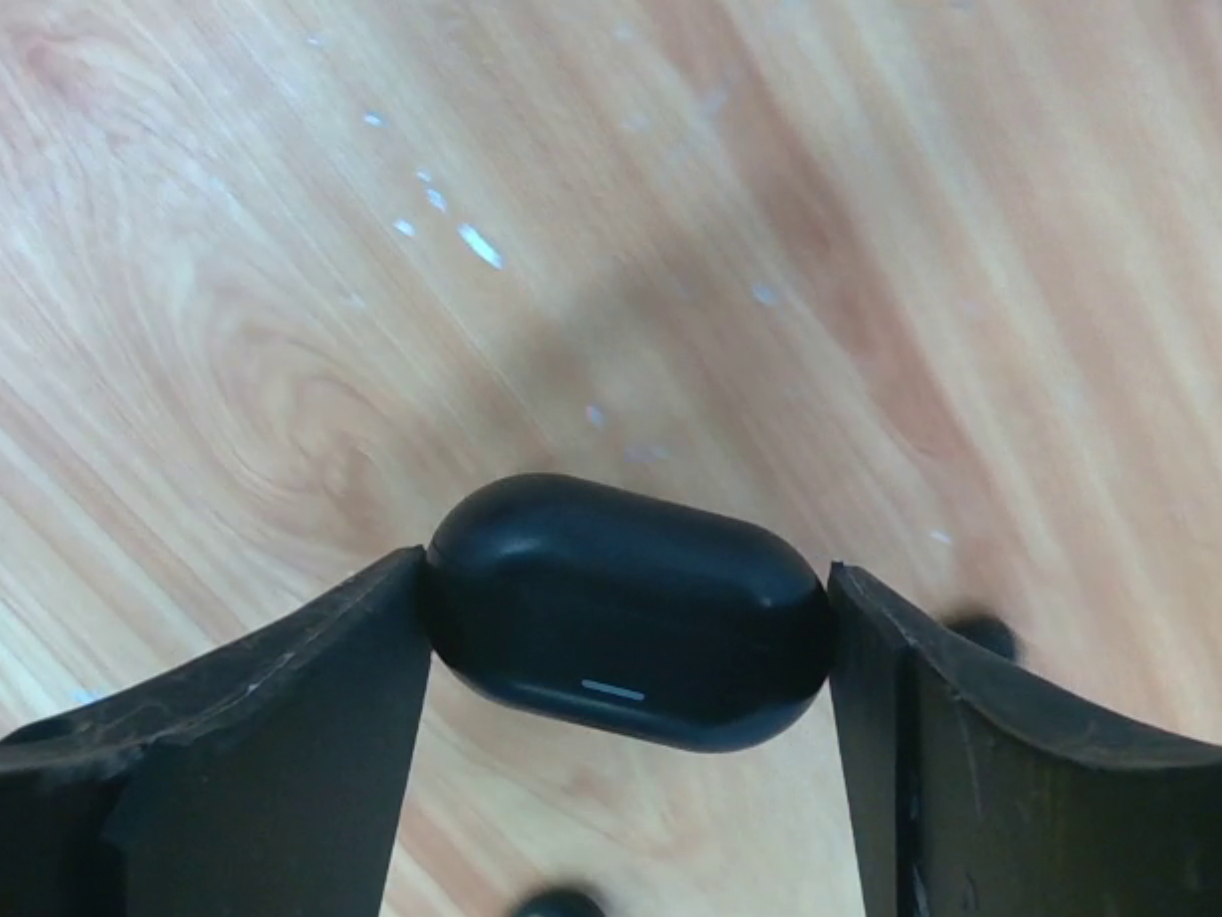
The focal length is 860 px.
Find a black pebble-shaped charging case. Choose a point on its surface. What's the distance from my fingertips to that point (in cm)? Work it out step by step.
Where the fingertips would meet: at (629, 577), depth: about 14.9 cm
Black pebble-shaped charging case: at (628, 638), depth: about 12.6 cm
Ahead = object depth - fingertip depth = 12.6 - 14.9 = -2.3 cm
Right of the fingertips: about 0.1 cm
Down from the fingertips: about 0.6 cm
Distance = sqrt(ahead^2 + right^2 + down^2) = sqrt((-2.3)^2 + 0.1^2 + 0.6^2) = 2.4 cm
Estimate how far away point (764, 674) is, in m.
0.13
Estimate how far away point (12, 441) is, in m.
0.15
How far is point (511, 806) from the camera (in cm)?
18.8
